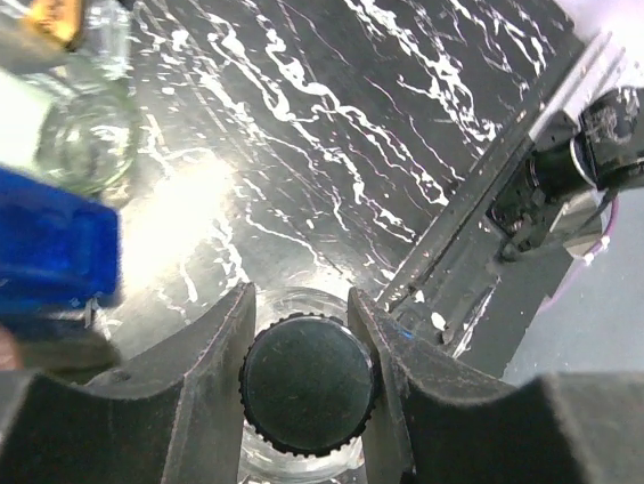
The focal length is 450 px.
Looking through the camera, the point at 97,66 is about 0.308 m away.
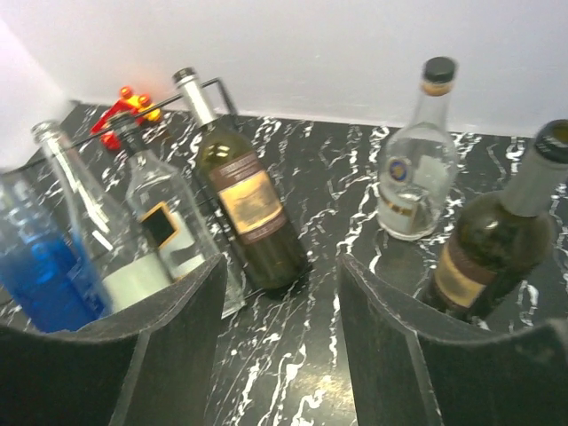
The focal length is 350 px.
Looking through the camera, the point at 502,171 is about 0.544 m away.
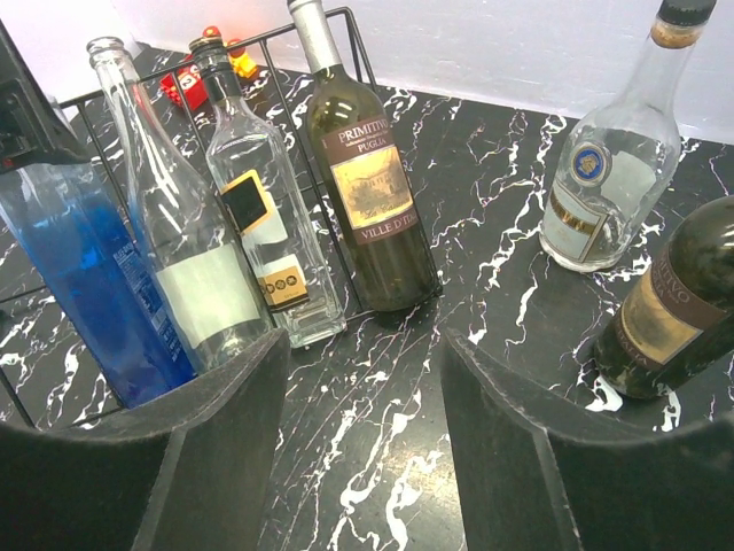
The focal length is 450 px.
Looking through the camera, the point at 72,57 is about 0.752 m away.
